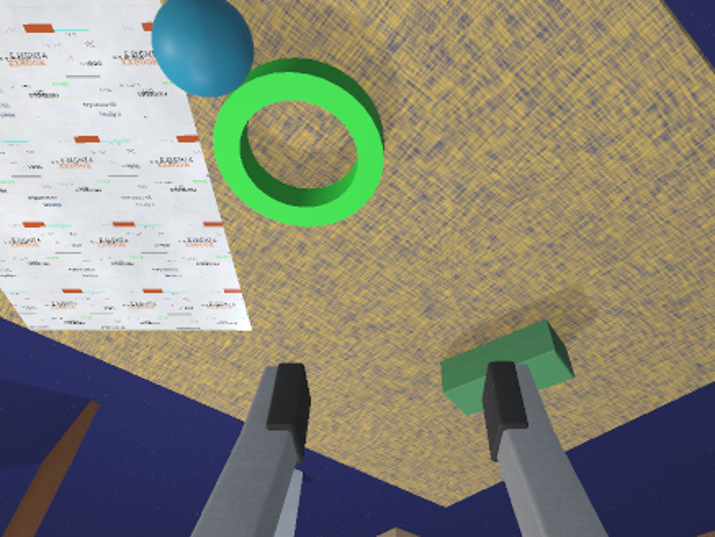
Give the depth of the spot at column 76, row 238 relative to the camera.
Looks like 42.6 cm.
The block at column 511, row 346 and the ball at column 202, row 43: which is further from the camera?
The farther one is the block.
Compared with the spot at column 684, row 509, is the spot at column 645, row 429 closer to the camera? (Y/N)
Y
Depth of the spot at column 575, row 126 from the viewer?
The camera is 33.8 cm from the spot at column 575, row 126.
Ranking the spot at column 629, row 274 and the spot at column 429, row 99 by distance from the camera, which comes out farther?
The spot at column 629, row 274 is further away.
